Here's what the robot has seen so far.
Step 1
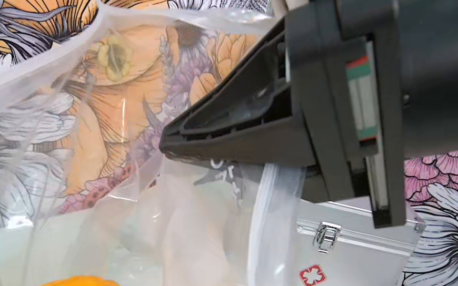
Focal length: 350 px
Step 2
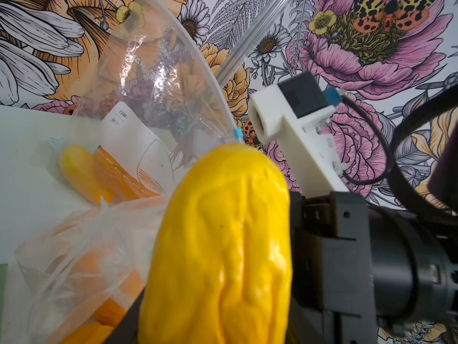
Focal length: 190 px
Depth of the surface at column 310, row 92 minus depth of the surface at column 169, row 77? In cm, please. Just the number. -14.6
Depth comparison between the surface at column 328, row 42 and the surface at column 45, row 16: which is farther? surface at column 328, row 42
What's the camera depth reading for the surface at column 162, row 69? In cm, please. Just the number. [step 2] 27.9
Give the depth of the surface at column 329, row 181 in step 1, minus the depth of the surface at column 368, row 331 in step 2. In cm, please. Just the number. 5.8
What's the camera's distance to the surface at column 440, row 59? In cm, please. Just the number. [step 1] 11.6
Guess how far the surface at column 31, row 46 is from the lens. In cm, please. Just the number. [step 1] 48.5
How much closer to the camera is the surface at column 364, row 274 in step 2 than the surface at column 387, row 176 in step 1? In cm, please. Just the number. 4.8
